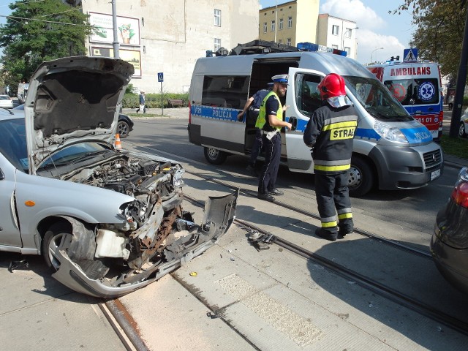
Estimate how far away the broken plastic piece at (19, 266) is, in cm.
398.2
